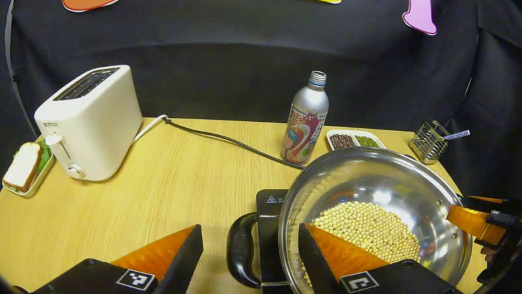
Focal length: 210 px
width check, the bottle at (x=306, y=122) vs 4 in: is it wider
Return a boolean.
false
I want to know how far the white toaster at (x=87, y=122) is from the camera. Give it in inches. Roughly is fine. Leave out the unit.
9
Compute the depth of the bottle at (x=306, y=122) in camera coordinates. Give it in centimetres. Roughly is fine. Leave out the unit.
33
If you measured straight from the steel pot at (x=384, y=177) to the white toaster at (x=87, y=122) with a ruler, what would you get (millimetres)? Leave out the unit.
435
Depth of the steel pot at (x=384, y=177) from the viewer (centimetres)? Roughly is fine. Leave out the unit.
25
